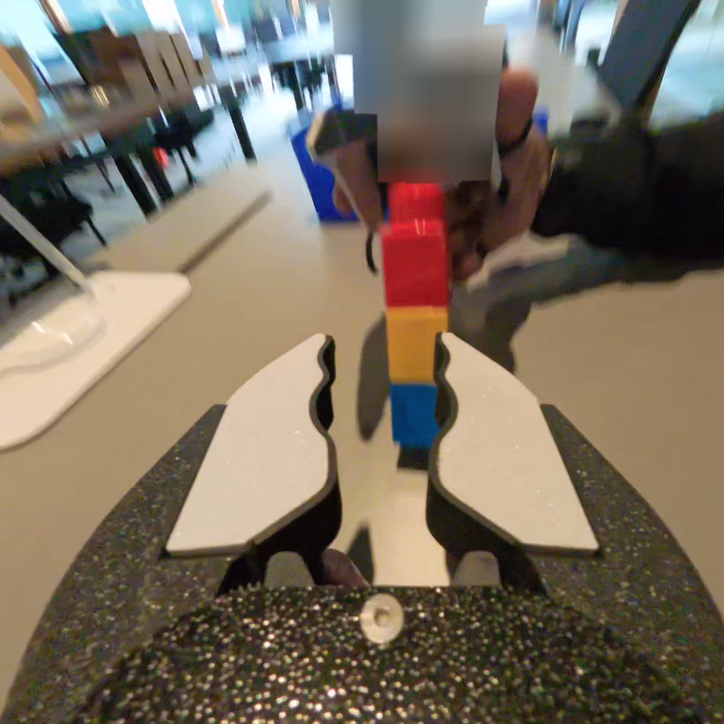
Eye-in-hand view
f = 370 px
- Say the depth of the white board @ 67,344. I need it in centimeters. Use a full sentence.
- Relative to the camera, the white board @ 67,344 sits at a depth of 35.6 centimeters.
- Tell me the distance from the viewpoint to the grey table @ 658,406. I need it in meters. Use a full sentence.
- Along the camera's viewing axis, the grey table @ 658,406 is 0.219 meters out.
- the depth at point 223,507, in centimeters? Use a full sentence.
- The z-distance from the camera to point 223,507 is 7.0 centimeters.
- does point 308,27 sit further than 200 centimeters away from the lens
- Yes.
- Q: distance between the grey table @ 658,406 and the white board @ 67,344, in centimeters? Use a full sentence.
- The direct distance between the grey table @ 658,406 and the white board @ 67,344 works out to 47.9 centimeters.
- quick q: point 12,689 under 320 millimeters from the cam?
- Yes.
